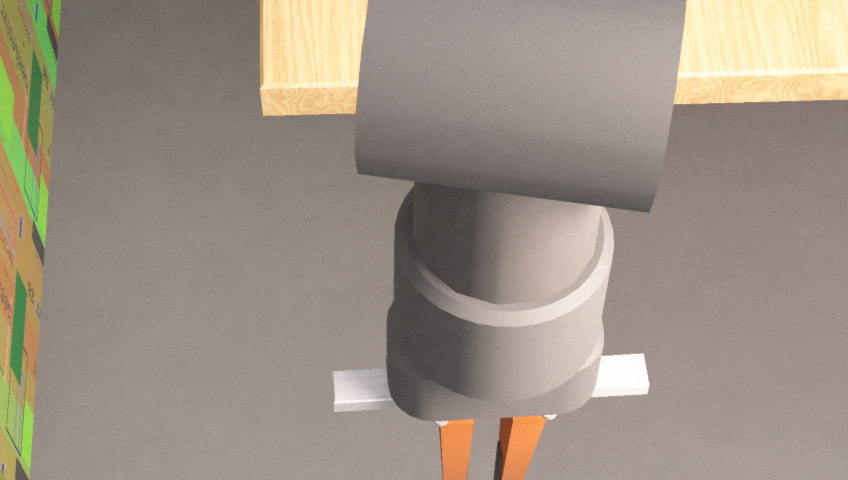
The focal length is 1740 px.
Which is closer: the spot at <554, 73>, the spot at <442, 324>?
=> The spot at <554, 73>.
Which is closer: the spot at <214, 440>, the spot at <629, 47>?
=> The spot at <629, 47>.
Which is closer: the spot at <499, 72>, the spot at <847, 355>?
=> The spot at <499, 72>.
Quick sanity check: the spot at <545, 204> more than 0.63 m out from the camera? (yes/no)
=> No.
